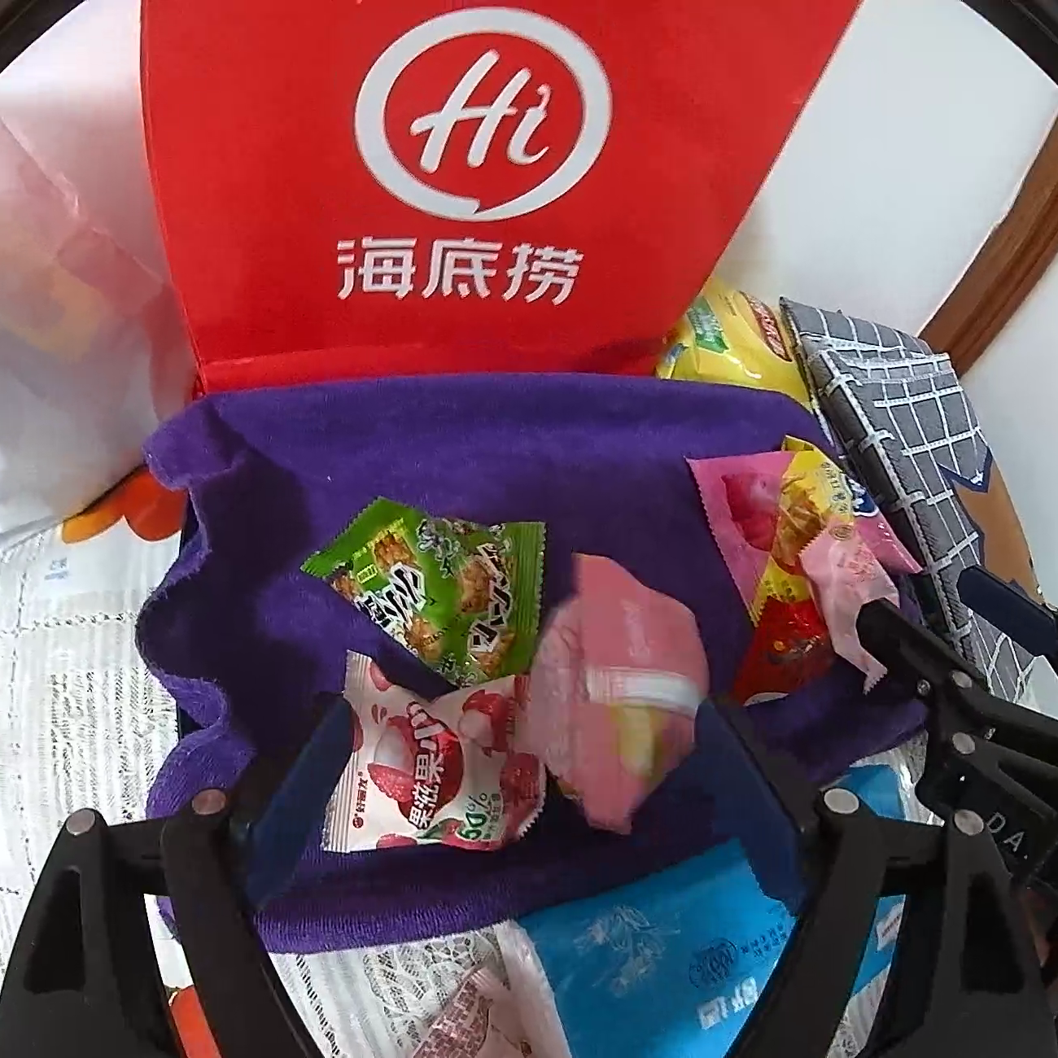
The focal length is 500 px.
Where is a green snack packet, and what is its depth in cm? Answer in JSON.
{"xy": [452, 589], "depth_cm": 15.2}
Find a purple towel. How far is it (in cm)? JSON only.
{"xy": [240, 633], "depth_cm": 15.5}
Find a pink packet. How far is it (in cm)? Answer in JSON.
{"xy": [435, 773], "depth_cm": 14.1}
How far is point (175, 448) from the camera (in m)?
0.154
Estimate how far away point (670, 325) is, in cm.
21.3
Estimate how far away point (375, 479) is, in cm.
21.2
